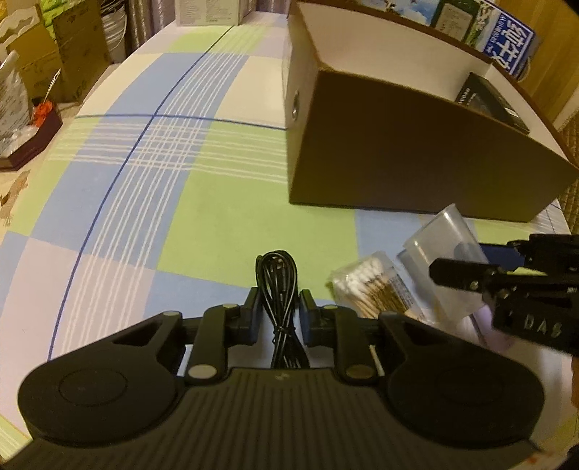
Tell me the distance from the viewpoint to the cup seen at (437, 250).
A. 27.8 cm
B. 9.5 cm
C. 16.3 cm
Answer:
C. 16.3 cm
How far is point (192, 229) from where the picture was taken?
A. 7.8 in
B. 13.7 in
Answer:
A. 7.8 in
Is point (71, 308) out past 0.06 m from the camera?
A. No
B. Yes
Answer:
B. Yes
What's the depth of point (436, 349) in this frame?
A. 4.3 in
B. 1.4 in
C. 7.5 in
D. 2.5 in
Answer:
D. 2.5 in
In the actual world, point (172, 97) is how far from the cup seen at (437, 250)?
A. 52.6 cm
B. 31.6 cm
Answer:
B. 31.6 cm
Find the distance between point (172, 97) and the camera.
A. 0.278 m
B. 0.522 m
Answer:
A. 0.278 m
